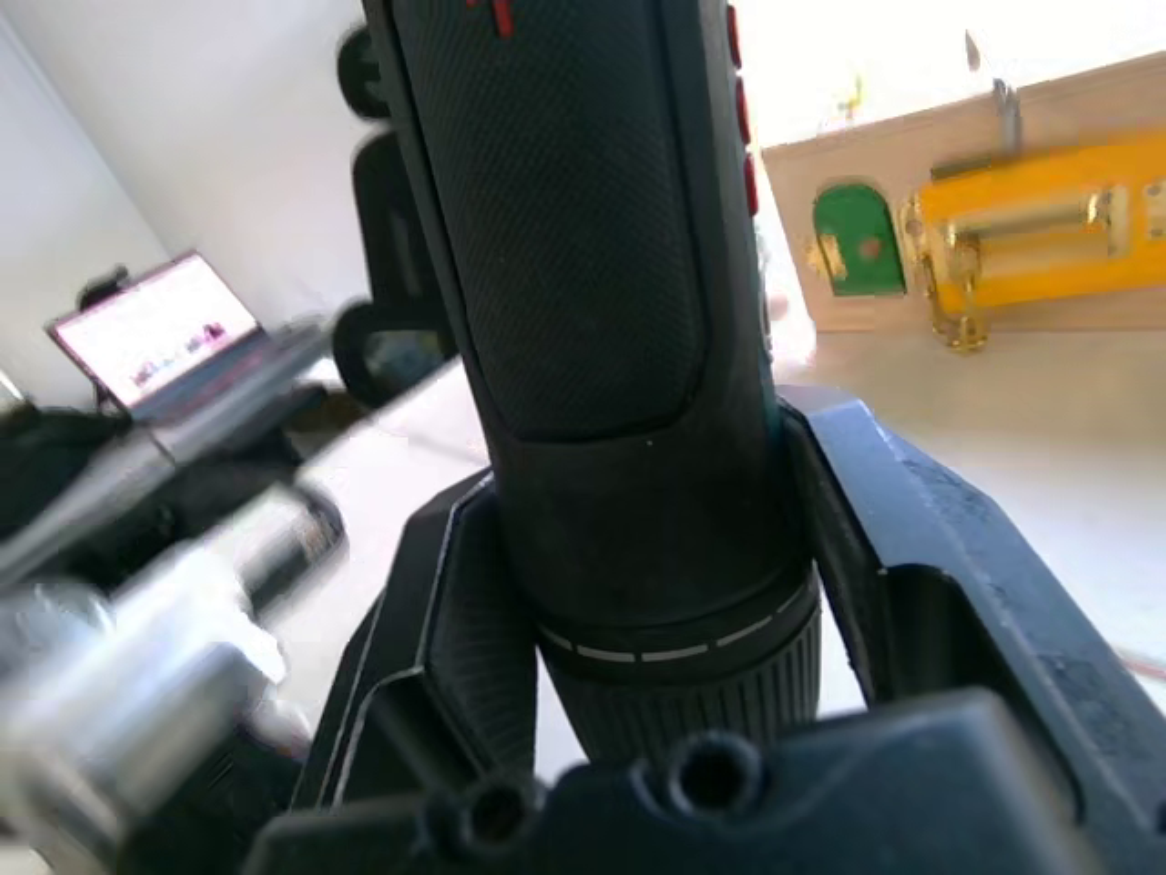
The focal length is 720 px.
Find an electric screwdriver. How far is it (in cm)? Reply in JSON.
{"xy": [572, 132], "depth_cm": 6.1}
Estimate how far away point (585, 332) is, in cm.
6.7
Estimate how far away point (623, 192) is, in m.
0.06
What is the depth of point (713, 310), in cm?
6.7
